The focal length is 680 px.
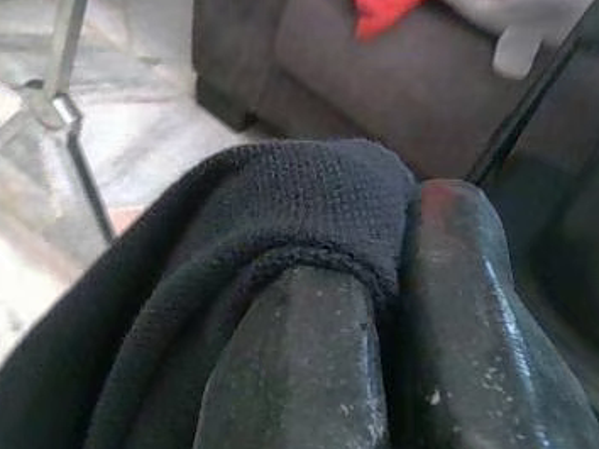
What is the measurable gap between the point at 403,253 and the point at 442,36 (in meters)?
1.01

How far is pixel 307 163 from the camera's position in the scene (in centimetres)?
8.4

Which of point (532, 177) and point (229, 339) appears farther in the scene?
point (532, 177)

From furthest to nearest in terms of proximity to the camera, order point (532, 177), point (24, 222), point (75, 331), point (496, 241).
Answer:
point (24, 222) → point (532, 177) → point (75, 331) → point (496, 241)

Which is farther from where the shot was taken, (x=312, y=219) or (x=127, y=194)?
(x=127, y=194)

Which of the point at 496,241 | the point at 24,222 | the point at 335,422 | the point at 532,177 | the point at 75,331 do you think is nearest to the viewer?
the point at 335,422

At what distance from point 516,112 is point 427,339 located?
0.81m

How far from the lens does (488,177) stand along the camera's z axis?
843 millimetres

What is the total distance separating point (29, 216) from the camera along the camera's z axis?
1064mm

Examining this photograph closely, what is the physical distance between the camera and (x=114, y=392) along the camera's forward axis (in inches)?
3.77

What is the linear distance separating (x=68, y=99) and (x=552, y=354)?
832 millimetres

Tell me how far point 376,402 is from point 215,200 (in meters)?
0.04

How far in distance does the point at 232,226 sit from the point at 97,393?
0.139 feet

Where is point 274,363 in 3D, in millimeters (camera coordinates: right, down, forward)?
(-2, 12, 60)

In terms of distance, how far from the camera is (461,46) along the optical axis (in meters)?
1.01

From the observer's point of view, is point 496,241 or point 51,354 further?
point 51,354

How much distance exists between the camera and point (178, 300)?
8.2 centimetres

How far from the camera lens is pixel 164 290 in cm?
8.4

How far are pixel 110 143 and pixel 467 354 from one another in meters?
1.24

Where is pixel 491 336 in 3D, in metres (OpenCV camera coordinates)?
(0.018, 0.010, 0.062)

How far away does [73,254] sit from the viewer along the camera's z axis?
1.04m

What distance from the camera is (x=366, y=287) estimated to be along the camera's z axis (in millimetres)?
72

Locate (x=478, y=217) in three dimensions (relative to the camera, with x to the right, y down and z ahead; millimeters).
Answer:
(22, -1, 82)
